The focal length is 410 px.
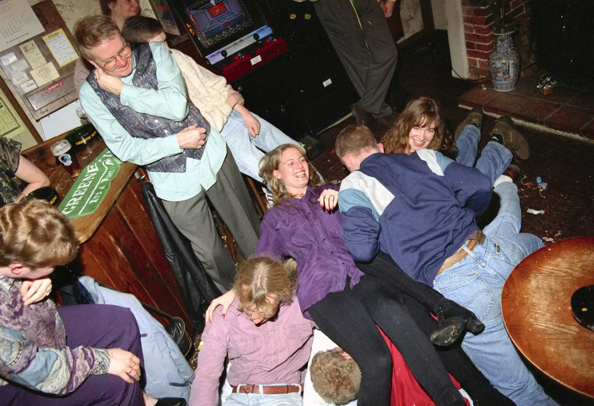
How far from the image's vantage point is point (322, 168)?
3795 millimetres

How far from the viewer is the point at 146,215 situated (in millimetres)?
2545

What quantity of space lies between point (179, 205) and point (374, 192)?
3.76ft

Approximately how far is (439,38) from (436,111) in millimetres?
3630

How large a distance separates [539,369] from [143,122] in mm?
2096

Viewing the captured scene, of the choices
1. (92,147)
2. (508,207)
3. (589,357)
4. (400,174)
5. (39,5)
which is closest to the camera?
(589,357)

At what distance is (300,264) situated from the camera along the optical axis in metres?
2.16

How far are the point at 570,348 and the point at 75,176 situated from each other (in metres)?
2.78

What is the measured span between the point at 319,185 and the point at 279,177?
24cm

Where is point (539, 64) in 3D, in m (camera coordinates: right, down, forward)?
(2.29, -1.31, 3.85)

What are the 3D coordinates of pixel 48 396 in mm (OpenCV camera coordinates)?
(-948, 740, 1554)

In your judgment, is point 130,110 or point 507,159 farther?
point 507,159

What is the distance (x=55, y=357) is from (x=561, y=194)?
2.99 m

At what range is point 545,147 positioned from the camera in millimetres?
3143

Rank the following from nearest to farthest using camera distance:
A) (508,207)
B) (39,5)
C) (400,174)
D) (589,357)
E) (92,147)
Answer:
(589,357)
(400,174)
(508,207)
(92,147)
(39,5)

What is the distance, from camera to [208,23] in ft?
11.6

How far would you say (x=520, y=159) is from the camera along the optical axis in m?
3.11

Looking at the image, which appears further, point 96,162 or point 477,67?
point 477,67

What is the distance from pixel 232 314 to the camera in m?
2.01

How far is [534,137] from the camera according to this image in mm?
3270

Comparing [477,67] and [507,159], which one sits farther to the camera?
[477,67]

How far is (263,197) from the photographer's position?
350 cm

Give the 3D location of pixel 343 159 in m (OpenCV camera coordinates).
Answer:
(0.26, -0.24, 2.26)
